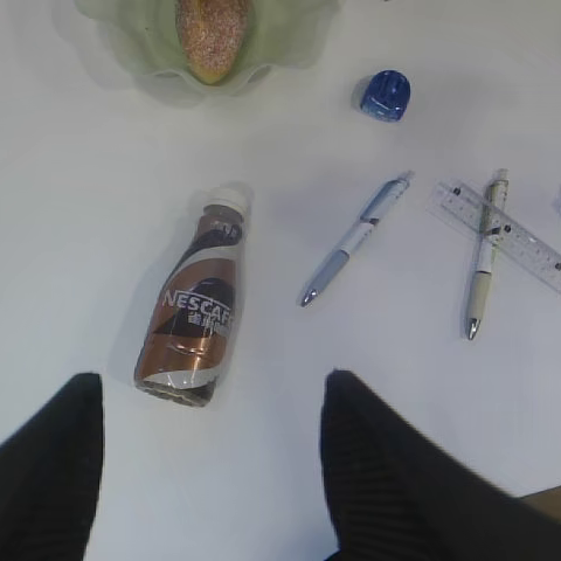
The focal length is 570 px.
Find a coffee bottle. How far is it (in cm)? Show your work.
Location: (195, 309)
Endpoints: (163, 284), (238, 308)
Apparent span = √((238 − 163)² + (308 − 284)²) = 79 px
Real span ≈ 5.7 cm
Depth = focal length × real span / apparent span = 570 × 5.7 / 79 = 41.1 cm
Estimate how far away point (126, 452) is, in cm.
42.4
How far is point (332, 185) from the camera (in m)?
0.483
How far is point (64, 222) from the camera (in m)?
0.471
